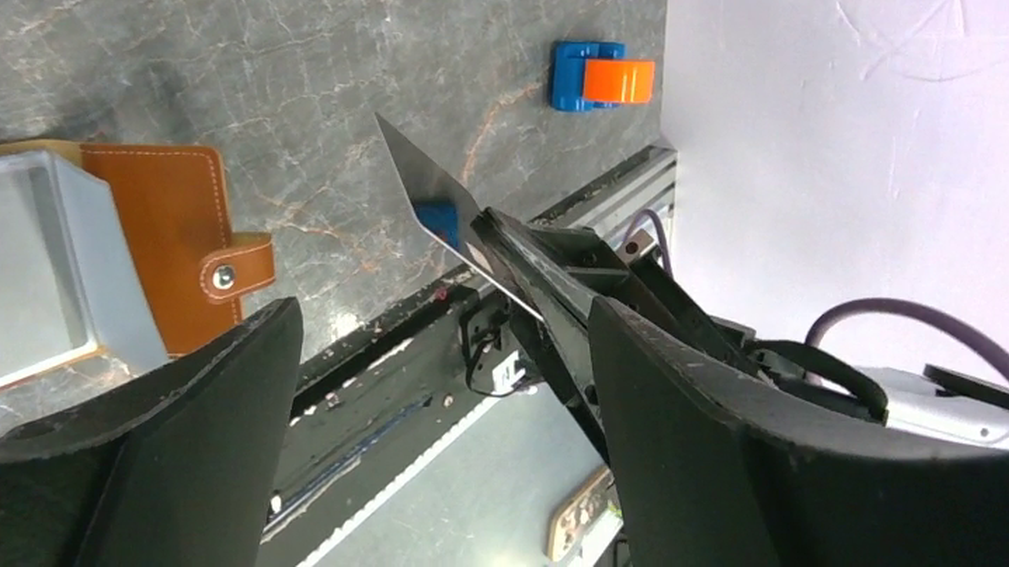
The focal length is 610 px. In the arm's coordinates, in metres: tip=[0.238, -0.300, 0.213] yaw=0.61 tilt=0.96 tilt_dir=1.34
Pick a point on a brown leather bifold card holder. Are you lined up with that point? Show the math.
Brown leather bifold card holder: at (204, 264)
Spot straight below the gripper: (183, 206)
Error right in the picture: about -0.002 m
Error up in the picture: about -0.020 m
Picture right, in the arm's axes = (cos(yaw), sin(yaw)) = (cos(0.61), sin(0.61)) = (0.820, 0.573)
Picture up, in the arm's axes = (-sin(yaw), cos(yaw)) = (-0.573, 0.820)
Move = error right * picture right + error up * picture up = -0.002 * (0.820, 0.573) + (-0.020) * (-0.573, 0.820) = (0.010, -0.018) m
New position = tip + move = (0.238, -0.300) + (0.010, -0.018) = (0.248, -0.318) m
Length of the move = sqrt(0.010^2 + (-0.018)^2) = 0.021 m
Lined up (within 0.02 m)? 0.021 >= 0.02, so no
